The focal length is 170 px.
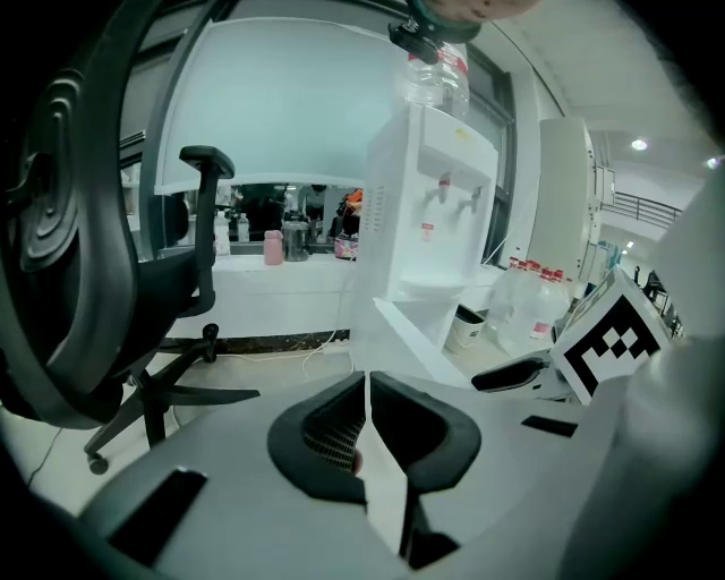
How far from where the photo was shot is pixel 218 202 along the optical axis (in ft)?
2.36

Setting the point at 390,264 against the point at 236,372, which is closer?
the point at 390,264

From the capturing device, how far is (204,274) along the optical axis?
0.899 ft

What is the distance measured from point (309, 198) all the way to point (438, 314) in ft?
2.86

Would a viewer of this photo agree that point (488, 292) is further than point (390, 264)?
Yes

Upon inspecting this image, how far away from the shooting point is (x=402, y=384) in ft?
0.28

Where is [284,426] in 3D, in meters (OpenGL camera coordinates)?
(-0.030, -0.052, -0.051)

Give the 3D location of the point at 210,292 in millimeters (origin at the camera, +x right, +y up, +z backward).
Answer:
(-319, -8, -288)

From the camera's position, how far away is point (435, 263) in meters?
0.42

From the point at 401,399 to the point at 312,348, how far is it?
0.73 m

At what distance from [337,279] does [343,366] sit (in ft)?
1.17

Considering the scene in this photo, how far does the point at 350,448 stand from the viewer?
83 millimetres

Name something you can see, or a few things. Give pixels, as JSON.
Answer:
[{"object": "water dispenser", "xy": [424, 216]}]

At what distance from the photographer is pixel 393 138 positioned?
0.31 metres

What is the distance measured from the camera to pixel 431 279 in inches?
15.38

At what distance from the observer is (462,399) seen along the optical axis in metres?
0.07

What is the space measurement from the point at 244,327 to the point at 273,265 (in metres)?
0.28

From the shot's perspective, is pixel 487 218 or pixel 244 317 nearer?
pixel 487 218
